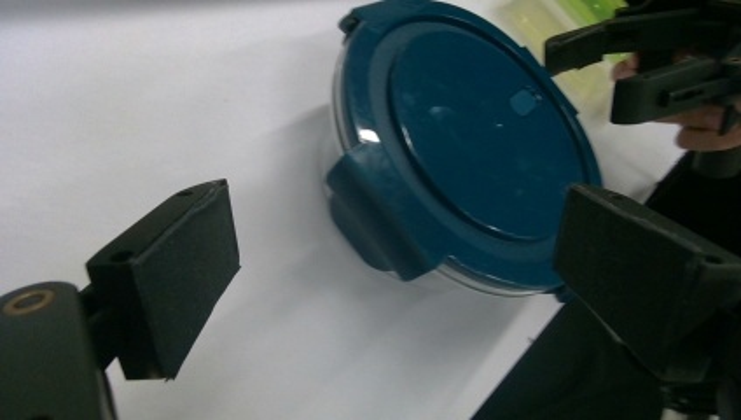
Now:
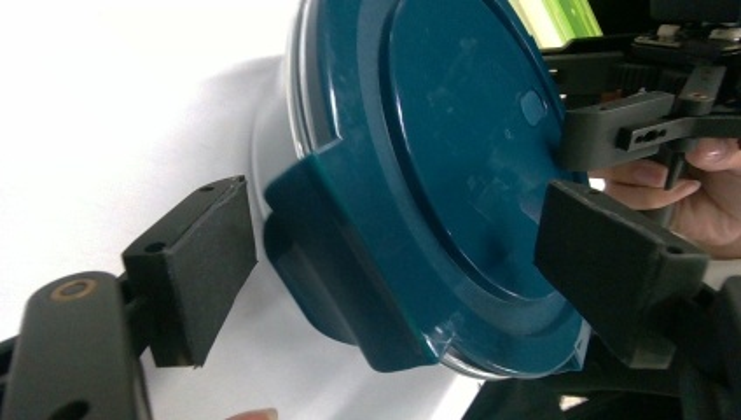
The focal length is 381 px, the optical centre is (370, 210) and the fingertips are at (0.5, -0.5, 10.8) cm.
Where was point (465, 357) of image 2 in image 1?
[466, 271]
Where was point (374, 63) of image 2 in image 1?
[383, 97]
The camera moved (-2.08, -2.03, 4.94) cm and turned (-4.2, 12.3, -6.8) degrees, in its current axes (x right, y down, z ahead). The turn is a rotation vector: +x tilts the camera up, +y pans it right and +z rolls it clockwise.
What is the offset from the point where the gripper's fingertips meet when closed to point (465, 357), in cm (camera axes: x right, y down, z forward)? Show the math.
Same point in image 1: (466, 271)
Lens distortion: small
With the camera's turn undone = (466, 271) rotated by (4.2, -12.3, 6.8) degrees = (376, 247)
Shift in y = 247 - 357 = -110 px
Pixels from centre = 247 - 210 = 37 px
Depth = (focal length * move down - pixels from centre * move ahead) / shift = (381 * (-2.03) - 37 * 4.94) / (-110) = (-773.43 - 182.78) / (-110) = -956.21 / (-110) = 8.7 cm
Right of the camera = (x - centre x) * depth / focal length = (465 - 370) * 8.7 / 381 = 2.2 cm
Down from the camera = (y - centre y) * depth / focal length = (357 - 210) * 8.7 / 381 = 3.4 cm
Offset = (right, down, depth) - fingertips = (2.2, 3.4, 8.7) - (0.5, -0.5, 10.8) = (1.7, 3.9, -2.1) cm
Is that point where the fingertips would close? no
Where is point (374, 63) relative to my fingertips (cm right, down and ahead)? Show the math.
Same point in image 1: (383, 97)
Lens distortion: small
With the camera's turn undone = (383, 97) rotated by (4.2, -12.3, 6.8) degrees = (316, 62)
Shift in x = 316 - 374 = -58 px
Pixels from centre = 316 - 370 = -54 px
Depth = (focal length * move right - pixels from centre * move ahead) / shift = (381 * (-2.08) - (-54) * 4.94) / (-58) = (-792.48 - (-266.76)) / (-58) = -525.72 / (-58) = 9.1 cm
Right of the camera = (x - centre x) * depth / focal length = (374 - 370) * 9.1 / 381 = 0.1 cm
Down from the camera = (y - centre y) * depth / focal length = (63 - 210) * 9.1 / 381 = -3.5 cm
Offset = (right, down, depth) - fingertips = (0.1, -3.5, 9.1) - (0.5, -0.5, 10.8) = (-0.4, -3.0, -1.7) cm
Is that point where the fingertips would close? no
